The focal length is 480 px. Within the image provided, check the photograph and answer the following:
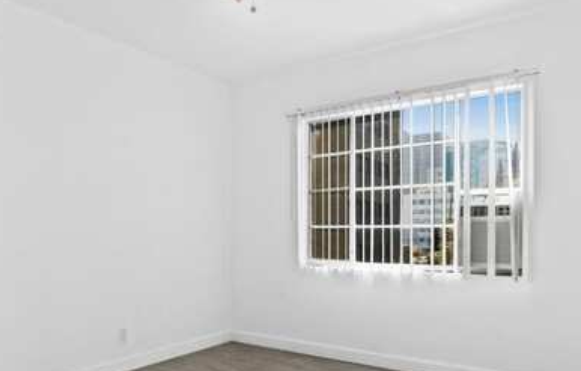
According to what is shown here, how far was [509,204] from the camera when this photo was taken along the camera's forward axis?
3.41 m

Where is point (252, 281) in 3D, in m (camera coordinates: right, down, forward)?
(-0.38, 0.96, 4.72)

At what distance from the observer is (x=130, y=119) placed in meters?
3.98

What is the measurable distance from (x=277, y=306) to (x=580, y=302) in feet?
8.10

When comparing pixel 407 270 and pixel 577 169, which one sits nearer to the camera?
pixel 577 169

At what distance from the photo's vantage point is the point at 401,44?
399 cm

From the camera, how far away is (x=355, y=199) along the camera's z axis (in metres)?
4.17

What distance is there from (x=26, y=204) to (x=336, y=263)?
247 centimetres

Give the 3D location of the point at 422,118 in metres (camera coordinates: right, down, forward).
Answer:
(1.02, -0.51, 3.87)

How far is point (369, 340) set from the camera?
156 inches

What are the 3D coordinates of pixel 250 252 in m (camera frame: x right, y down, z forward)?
(-0.40, 0.67, 4.76)

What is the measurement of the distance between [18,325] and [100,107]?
1676 millimetres

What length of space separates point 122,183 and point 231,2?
162cm

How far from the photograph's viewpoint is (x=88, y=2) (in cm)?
327

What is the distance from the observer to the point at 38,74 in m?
3.34

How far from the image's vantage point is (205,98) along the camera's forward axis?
4738 millimetres

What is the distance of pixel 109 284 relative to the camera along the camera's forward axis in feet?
12.1

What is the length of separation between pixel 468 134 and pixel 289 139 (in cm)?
164

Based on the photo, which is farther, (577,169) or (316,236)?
(316,236)

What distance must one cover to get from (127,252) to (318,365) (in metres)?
1.84
